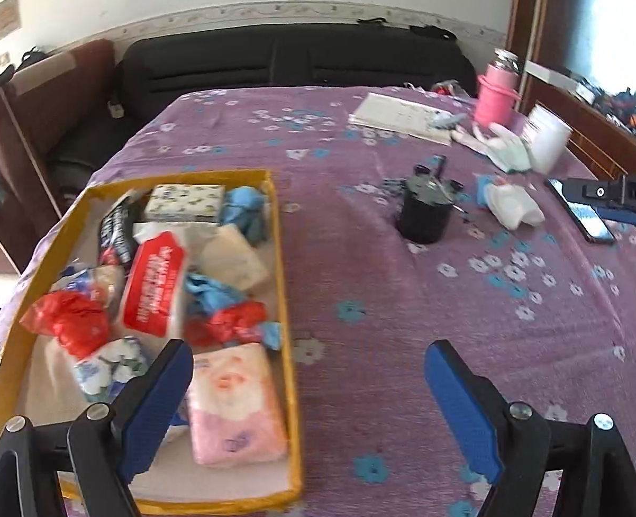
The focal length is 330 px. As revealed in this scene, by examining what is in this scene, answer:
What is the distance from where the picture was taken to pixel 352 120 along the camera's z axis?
0.563 m

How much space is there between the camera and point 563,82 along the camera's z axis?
93.7 centimetres

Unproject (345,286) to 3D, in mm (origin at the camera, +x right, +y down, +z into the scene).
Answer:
(25, 24, 287)

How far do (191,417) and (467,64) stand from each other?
6.155 ft

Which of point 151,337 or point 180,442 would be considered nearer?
point 180,442

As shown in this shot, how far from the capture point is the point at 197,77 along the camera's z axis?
52.29 inches

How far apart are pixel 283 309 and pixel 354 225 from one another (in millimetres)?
164

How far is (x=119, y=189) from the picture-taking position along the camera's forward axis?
0.327 m

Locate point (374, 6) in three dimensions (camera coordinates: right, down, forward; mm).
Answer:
(316, -1349, 1339)

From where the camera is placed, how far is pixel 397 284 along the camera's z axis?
29.1 cm

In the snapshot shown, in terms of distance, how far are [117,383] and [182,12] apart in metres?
1.885

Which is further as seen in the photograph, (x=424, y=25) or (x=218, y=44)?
(x=424, y=25)

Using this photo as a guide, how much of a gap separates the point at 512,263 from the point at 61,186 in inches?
60.52

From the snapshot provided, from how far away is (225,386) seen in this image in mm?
186

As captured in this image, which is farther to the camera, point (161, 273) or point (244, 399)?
point (161, 273)

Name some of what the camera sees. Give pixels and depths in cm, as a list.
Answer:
- shallow yellow cardboard box [283,322]: 20.8 cm

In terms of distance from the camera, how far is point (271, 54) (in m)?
1.319

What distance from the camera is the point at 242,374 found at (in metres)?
0.192
